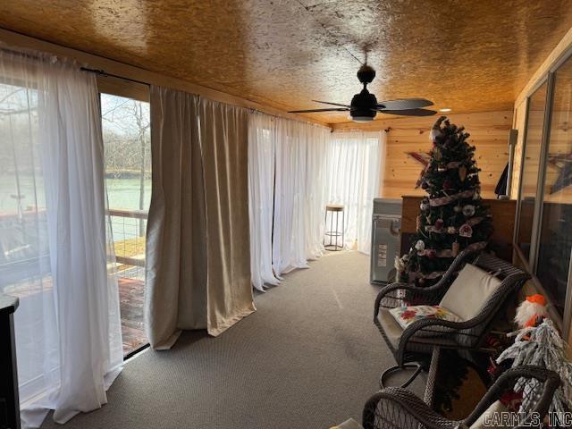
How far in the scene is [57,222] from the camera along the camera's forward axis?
225cm

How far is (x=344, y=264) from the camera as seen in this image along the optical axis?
18.6 ft

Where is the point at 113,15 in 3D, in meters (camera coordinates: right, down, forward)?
(-0.86, -1.00, 1.81)

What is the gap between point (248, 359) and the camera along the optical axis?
2.93 meters

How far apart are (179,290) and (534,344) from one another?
269 centimetres

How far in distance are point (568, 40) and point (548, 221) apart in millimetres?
959

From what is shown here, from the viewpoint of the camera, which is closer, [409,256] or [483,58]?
[483,58]

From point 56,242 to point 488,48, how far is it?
9.68 ft

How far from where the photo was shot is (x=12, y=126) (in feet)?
6.68

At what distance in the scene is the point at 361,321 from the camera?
3.71 m

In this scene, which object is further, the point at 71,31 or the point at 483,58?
the point at 483,58

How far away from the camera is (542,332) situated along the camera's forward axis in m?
1.31

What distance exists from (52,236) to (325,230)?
5.13 m

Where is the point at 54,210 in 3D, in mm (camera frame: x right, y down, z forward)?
(-1441, -25, 2244)

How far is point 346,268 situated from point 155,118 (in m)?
3.63

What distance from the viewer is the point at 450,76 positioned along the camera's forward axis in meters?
2.99

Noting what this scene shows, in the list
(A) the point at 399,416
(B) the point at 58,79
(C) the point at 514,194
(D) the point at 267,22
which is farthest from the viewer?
(C) the point at 514,194

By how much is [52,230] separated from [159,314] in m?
1.17

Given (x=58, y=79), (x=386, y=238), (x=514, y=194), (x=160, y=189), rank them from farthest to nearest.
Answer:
(x=386, y=238)
(x=514, y=194)
(x=160, y=189)
(x=58, y=79)

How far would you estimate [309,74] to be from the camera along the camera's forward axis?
117 inches

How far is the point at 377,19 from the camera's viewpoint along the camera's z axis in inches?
70.6

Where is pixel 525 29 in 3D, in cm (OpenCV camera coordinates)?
(128, -99, 193)

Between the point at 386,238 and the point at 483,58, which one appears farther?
the point at 386,238
